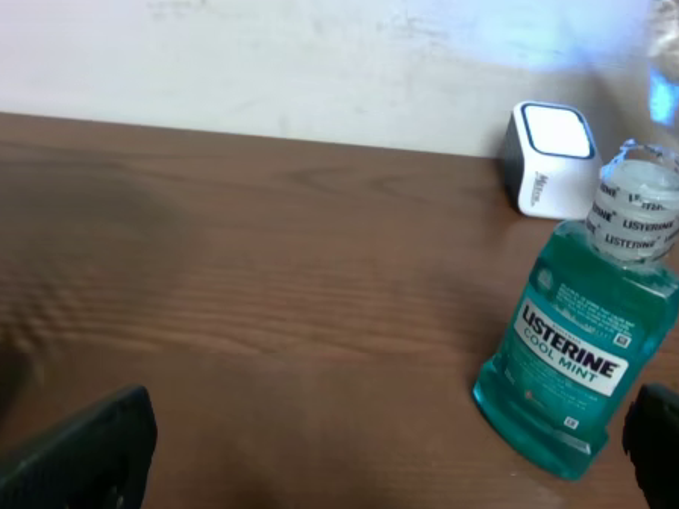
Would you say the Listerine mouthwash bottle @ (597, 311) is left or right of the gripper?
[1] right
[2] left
1

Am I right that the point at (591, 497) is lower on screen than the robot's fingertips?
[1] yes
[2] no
1

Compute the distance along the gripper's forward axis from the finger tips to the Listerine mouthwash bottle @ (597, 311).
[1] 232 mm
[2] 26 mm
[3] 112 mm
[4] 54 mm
3

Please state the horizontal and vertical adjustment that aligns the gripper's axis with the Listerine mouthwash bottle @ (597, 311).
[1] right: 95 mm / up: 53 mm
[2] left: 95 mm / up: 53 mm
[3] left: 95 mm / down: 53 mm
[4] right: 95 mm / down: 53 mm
4

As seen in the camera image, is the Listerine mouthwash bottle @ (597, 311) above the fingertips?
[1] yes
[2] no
1

